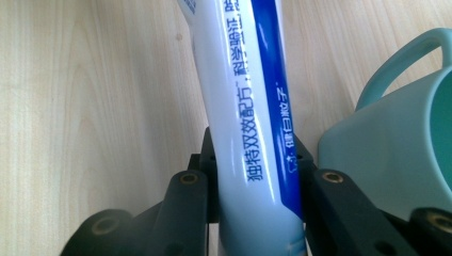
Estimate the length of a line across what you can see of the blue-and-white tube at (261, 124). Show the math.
True span ≈ 2.4 cm
Opposite edges: (211, 130), (291, 122)
Span in pixels = √((291 − 211)² + (130 − 122)²) = 80 px
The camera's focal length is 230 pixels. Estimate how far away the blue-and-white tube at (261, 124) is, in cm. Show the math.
Distance = focal length × true span ÷ span in pixels = 230 × 2.4 ÷ 80 = 6.9 cm
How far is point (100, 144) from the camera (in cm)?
16.8
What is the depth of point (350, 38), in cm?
22.8
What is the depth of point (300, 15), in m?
0.23
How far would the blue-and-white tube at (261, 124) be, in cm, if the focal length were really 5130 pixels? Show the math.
Distance = focal length × true span ÷ span in pixels = 5130 × 2.4 ÷ 80 = 153.9 cm
